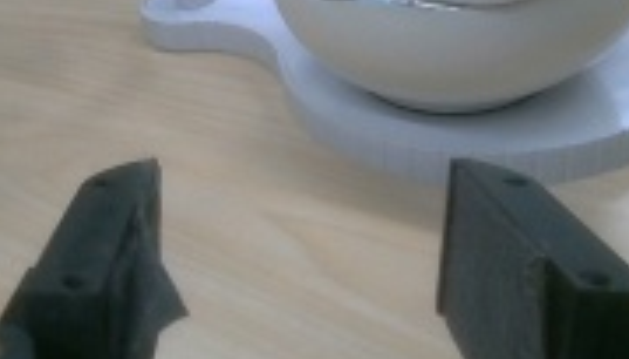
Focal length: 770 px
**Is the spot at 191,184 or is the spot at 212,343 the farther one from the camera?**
The spot at 191,184.

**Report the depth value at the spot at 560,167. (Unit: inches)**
10.3 inches.

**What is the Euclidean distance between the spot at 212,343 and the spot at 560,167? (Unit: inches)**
5.0 inches.

